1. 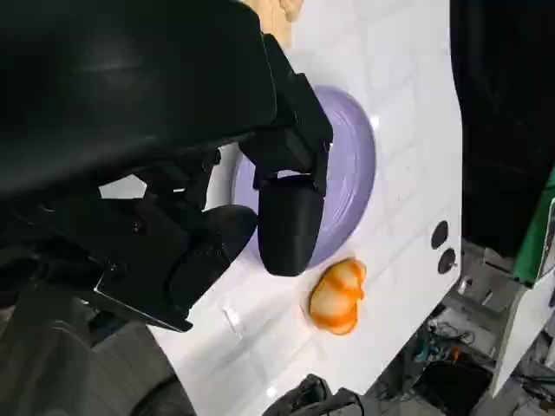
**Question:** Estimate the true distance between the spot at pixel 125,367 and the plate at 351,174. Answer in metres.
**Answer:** 1.072 metres

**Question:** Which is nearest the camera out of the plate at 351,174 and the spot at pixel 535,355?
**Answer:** The plate at 351,174

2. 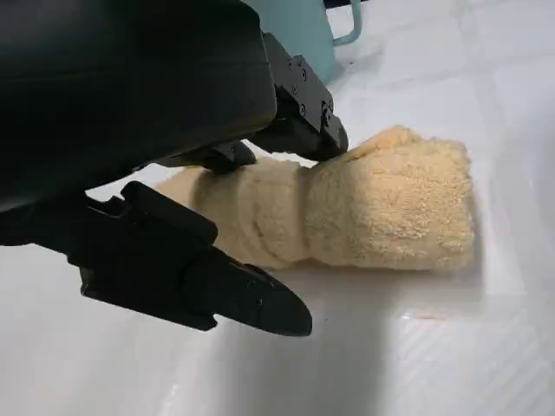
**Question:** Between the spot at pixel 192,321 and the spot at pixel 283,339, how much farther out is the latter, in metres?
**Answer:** 0.087 metres

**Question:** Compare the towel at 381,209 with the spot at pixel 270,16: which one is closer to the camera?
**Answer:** The towel at 381,209

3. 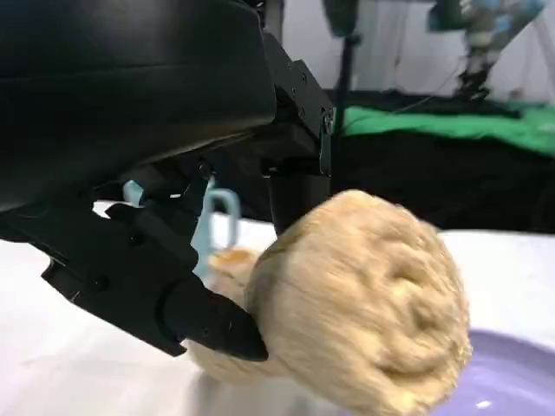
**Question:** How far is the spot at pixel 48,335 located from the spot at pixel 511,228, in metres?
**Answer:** 0.787 metres

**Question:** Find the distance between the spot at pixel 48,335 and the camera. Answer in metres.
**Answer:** 0.276 metres

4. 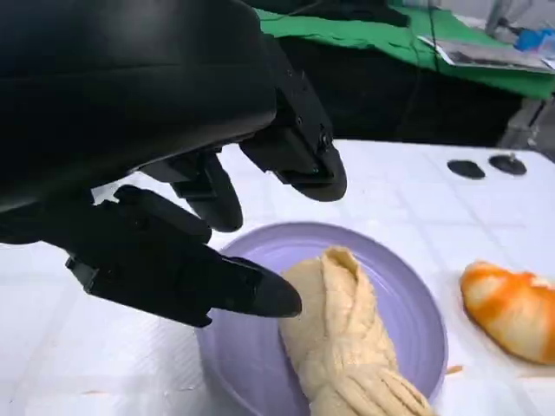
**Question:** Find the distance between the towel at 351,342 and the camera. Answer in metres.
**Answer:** 0.195 metres

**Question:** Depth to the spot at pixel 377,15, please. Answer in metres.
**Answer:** 0.962 metres

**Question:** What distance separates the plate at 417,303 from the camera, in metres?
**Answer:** 0.298 metres

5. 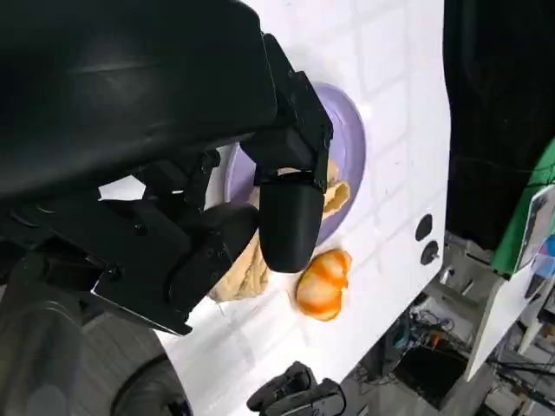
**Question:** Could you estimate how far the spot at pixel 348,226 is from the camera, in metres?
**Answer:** 0.498 metres

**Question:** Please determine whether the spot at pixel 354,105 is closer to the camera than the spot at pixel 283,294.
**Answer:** Yes

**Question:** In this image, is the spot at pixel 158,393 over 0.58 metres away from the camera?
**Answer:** Yes

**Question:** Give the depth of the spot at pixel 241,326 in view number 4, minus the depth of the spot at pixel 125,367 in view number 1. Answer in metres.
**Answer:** -0.831 metres

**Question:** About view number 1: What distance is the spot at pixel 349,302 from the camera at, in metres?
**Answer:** 0.440 metres

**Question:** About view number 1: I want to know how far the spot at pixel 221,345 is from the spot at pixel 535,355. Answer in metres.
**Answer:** 2.638 metres

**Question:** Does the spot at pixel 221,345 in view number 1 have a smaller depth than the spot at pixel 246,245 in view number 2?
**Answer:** No

